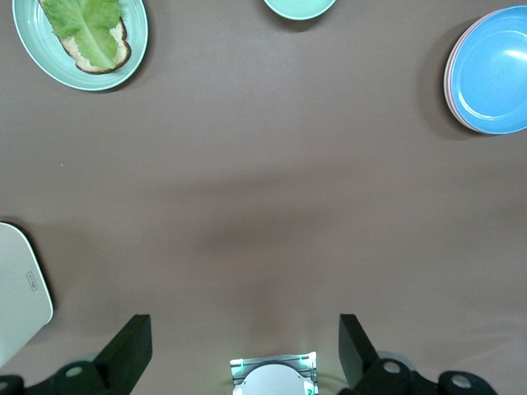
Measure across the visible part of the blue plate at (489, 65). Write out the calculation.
Actual size ≈ 18.5 cm
Edges: (488, 17), (488, 132)
Apparent size = 132 − 17 = 115 px
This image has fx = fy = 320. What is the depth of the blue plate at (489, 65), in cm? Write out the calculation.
Distance from the camera = focal length × actual size ÷ apparent size = 320 × 18.5 ÷ 115 = 51.5 cm
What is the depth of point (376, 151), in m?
0.587
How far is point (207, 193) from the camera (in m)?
0.597
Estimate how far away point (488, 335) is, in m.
0.721
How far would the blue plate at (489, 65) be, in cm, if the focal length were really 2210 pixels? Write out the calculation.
Distance from the camera = focal length × actual size ÷ apparent size = 2210 × 18.5 ÷ 115 = 355.5 cm
